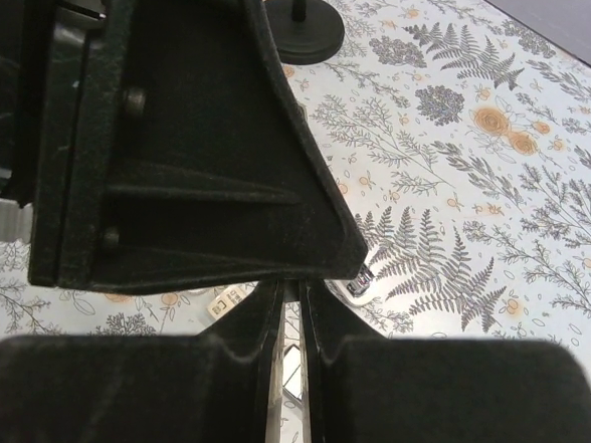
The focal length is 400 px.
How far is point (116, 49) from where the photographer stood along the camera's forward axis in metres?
0.064

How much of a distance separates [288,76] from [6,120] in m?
0.403

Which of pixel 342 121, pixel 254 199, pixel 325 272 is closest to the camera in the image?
pixel 254 199

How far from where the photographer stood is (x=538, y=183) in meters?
0.401

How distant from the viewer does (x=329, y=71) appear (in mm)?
453

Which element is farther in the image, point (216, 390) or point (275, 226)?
point (275, 226)

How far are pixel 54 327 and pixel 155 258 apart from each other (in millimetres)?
269

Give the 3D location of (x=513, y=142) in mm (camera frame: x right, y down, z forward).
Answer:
(236, -86, 424)

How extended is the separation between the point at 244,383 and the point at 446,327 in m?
0.315

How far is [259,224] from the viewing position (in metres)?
0.103

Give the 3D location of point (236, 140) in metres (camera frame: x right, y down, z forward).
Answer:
(-0.013, -0.019, 0.090)

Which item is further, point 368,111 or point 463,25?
point 463,25

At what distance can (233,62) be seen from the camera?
0.083 meters

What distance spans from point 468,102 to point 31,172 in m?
0.461

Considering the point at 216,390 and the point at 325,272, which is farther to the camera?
the point at 325,272

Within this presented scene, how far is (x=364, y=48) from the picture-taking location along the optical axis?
47.6cm

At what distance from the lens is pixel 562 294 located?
0.346m

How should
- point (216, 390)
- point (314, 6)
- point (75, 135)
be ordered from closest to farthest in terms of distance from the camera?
1. point (216, 390)
2. point (75, 135)
3. point (314, 6)

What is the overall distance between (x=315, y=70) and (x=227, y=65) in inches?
15.63

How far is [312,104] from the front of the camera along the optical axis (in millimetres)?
427

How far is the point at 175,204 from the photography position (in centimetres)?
9.3

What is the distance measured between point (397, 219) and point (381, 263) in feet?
0.160

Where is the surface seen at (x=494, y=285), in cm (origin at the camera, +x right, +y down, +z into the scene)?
(17.5, 5.7, 34.5)
